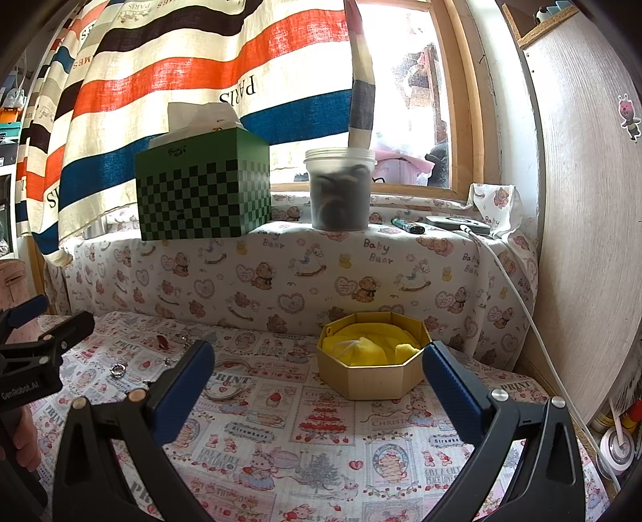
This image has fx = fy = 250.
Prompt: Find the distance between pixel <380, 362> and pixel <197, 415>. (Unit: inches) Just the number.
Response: 7.2

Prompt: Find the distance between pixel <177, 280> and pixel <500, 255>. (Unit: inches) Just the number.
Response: 18.0

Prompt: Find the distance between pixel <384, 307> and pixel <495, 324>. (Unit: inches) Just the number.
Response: 7.2

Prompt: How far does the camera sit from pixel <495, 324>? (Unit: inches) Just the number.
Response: 11.5

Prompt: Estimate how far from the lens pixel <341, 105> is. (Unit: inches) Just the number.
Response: 10.7

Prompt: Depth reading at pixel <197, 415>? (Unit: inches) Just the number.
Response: 7.1

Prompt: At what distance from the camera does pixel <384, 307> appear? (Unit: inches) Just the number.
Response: 12.1

